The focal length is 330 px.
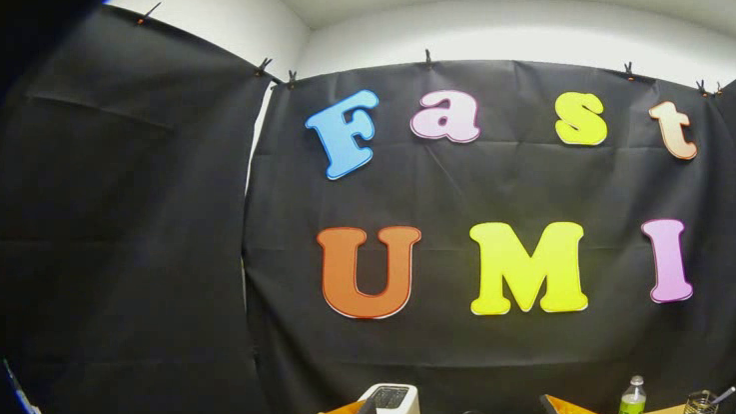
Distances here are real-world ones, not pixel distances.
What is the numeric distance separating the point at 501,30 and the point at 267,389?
6.147ft

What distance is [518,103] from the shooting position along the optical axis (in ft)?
3.23

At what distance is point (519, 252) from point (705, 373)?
781 millimetres

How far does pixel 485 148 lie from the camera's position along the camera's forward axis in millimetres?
953

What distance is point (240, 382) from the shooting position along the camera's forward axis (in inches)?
31.86

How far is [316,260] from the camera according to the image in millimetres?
977

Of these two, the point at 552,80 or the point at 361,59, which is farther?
the point at 361,59

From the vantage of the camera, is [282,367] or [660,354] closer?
[660,354]

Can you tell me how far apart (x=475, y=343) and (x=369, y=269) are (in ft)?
1.29

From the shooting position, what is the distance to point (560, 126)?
916 millimetres

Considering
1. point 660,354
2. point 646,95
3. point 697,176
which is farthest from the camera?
point 646,95

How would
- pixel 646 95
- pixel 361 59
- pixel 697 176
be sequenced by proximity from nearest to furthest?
pixel 697 176
pixel 646 95
pixel 361 59

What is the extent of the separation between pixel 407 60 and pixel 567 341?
1.33m

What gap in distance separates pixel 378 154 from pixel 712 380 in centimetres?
138.5

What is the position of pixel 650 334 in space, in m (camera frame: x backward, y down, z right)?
(-0.576, 0.396, 0.798)

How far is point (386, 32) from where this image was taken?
1.39m

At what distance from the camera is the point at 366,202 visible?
99.9cm

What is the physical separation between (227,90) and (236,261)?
0.71 metres

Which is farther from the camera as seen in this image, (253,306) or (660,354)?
(253,306)

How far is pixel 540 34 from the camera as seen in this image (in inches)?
44.03

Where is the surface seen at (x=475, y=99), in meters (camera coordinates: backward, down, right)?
(-1.026, -0.442, 0.344)

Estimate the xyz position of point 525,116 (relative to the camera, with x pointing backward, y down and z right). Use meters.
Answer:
(-0.959, -0.374, 0.504)

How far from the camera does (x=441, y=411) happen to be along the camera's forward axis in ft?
2.36
